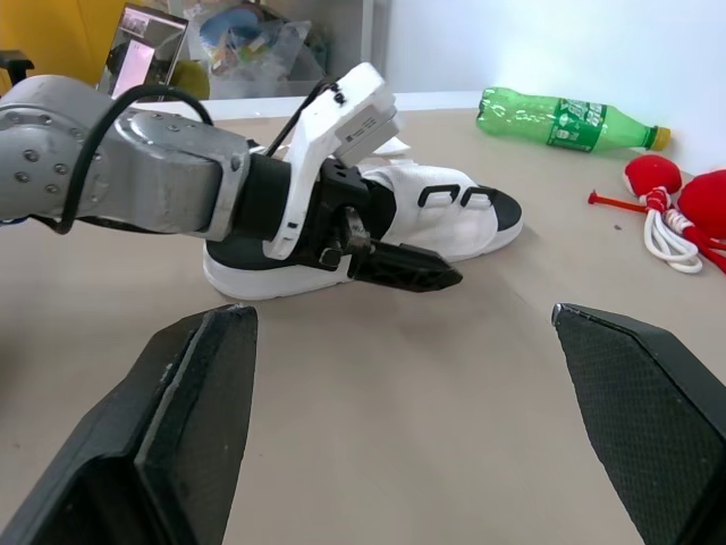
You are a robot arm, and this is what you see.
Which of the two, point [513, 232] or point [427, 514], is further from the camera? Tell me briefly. Point [513, 232], I'd say.
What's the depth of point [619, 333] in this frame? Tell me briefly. Approximately 7.8 centimetres.
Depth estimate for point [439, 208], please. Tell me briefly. Roughly 31.5 centimetres.
